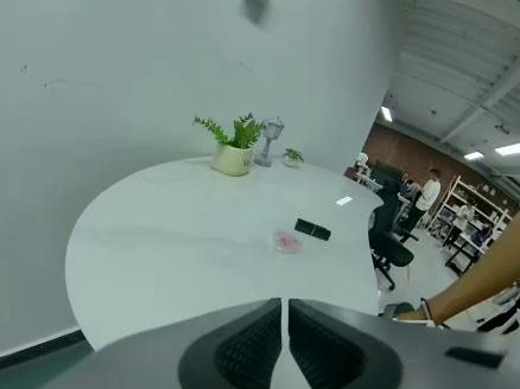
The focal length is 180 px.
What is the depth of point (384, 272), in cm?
202.1
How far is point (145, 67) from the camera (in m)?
0.294
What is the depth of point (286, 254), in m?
0.288
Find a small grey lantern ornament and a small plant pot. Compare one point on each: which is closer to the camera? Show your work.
Small grey lantern ornament: pixel (276, 126), depth: about 60.8 cm
Small plant pot: pixel (230, 161), depth: about 46.8 cm
Compare the depths: 46.8 < 60.8
Closer: small plant pot
